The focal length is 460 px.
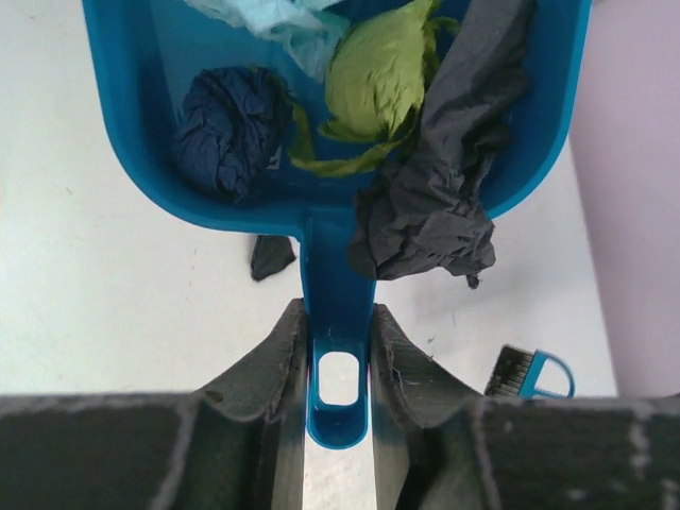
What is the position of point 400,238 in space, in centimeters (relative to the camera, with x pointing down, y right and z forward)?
(-0.4, 1.5, 11.0)

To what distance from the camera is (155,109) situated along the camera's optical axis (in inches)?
4.82

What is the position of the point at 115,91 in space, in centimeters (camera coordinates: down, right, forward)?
(-3.9, -5.4, 11.0)

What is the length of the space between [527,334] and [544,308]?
5.5 centimetres

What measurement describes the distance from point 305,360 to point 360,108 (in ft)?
0.210

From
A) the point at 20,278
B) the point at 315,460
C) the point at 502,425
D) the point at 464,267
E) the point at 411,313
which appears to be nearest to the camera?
the point at 502,425

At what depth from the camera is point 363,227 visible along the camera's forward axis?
114 millimetres

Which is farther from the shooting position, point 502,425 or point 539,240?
point 539,240

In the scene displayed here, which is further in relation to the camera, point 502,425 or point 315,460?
point 315,460

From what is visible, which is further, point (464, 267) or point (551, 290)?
point (551, 290)

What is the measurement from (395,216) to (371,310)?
31 millimetres

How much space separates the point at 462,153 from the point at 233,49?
6.9 cm

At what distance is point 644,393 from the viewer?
778mm

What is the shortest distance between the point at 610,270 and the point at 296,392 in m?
0.844

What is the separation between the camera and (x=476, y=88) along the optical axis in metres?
0.113

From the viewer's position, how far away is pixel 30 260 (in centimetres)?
38.9

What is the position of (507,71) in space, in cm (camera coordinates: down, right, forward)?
(-4.7, 4.3, 11.6)

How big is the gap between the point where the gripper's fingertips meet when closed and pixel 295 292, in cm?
35.6

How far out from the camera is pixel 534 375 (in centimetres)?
44.9

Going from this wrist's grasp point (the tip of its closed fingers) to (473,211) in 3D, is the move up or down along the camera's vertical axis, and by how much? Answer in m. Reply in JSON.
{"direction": "up", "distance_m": 0.029}

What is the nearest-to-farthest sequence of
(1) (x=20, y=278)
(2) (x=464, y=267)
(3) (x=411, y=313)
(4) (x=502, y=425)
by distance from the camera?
(4) (x=502, y=425), (2) (x=464, y=267), (1) (x=20, y=278), (3) (x=411, y=313)

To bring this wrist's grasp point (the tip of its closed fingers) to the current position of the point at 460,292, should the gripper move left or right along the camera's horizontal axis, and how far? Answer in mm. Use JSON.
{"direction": "right", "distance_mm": 162}

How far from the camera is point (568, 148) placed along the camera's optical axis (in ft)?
2.494

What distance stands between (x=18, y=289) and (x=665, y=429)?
1.501 feet

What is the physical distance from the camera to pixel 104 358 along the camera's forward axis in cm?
41.0

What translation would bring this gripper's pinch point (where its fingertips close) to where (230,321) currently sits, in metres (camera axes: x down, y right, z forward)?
(0.049, -0.113, 0.316)

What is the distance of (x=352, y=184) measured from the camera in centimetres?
13.2
